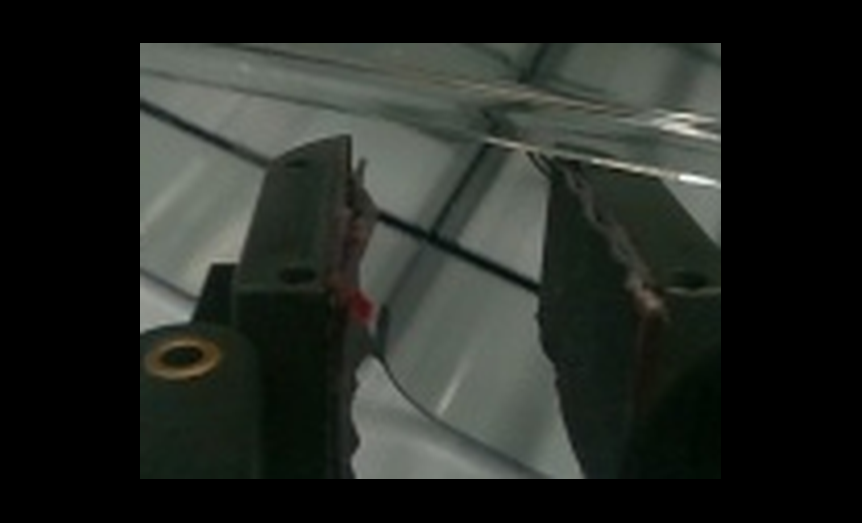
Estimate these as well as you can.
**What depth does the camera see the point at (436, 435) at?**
roughly 5.9 inches

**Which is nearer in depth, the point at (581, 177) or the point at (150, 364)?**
the point at (150, 364)

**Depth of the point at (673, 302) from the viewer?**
roughly 2.9 inches

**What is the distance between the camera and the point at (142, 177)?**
roughly 5.3 inches

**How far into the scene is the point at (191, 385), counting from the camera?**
roughly 2.7 inches

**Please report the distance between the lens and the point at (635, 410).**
roughly 3.0 inches

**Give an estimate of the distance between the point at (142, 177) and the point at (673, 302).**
roughly 3.5 inches

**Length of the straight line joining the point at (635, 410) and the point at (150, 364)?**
roughly 1.6 inches

